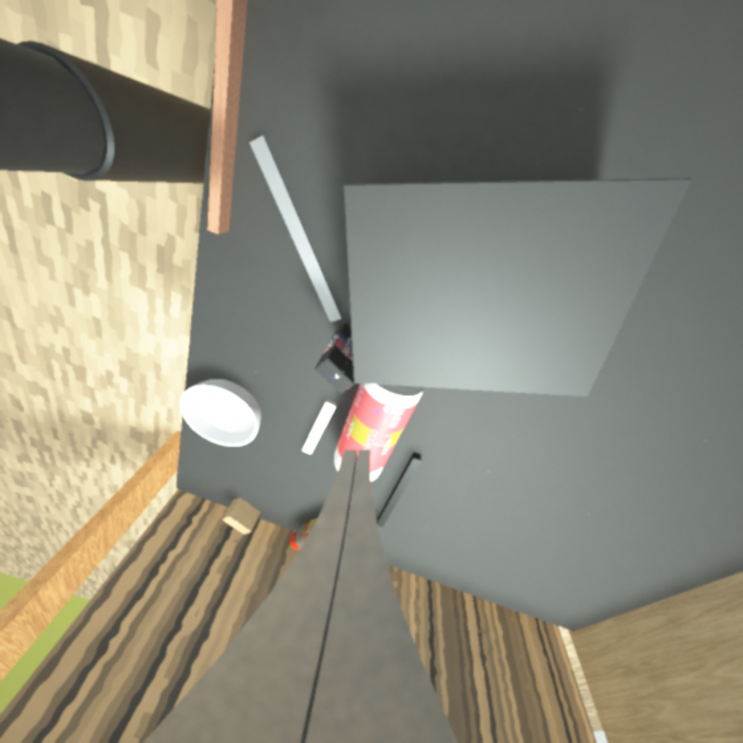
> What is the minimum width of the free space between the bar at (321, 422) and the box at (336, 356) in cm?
8.6cm.
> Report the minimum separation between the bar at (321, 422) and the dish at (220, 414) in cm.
7.2cm.
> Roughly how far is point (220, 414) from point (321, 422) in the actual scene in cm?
15.5cm.
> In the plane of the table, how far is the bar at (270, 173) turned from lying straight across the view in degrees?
70°.
